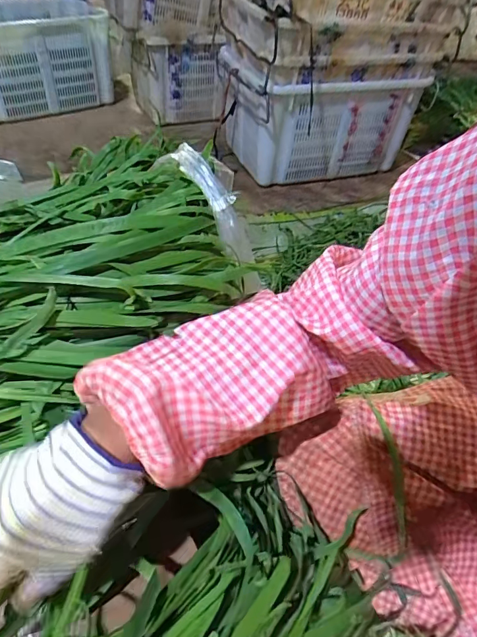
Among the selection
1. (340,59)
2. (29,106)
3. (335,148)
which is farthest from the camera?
(29,106)

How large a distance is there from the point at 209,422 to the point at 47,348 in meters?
0.153

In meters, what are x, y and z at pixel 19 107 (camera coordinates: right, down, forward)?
(-0.947, -0.913, 1.828)

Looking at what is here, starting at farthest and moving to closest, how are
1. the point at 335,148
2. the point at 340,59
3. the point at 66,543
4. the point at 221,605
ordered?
the point at 335,148 → the point at 340,59 → the point at 221,605 → the point at 66,543

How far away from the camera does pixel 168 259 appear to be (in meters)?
0.370

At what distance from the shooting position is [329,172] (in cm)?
173.8

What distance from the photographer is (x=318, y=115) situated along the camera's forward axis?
1533 mm

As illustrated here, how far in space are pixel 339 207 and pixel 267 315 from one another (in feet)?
4.465

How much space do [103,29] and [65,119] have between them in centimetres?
55.7

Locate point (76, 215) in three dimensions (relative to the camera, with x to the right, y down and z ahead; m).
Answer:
(-0.154, -0.098, 0.400)

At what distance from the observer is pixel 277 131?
1543 millimetres

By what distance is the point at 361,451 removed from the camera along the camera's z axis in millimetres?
404

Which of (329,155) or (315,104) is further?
(329,155)

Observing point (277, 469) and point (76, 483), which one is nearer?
point (76, 483)

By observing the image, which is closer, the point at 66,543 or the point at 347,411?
the point at 66,543

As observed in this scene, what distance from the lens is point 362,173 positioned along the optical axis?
5.877ft

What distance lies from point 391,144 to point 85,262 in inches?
68.01

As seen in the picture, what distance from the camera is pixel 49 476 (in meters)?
0.253

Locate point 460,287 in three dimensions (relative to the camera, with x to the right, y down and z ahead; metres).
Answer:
(0.126, -0.017, 0.240)

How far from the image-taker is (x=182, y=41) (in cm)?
202.4

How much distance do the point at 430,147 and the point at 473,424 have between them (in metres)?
2.100

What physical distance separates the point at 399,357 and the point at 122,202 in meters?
0.281

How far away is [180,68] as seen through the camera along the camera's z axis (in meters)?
2.045
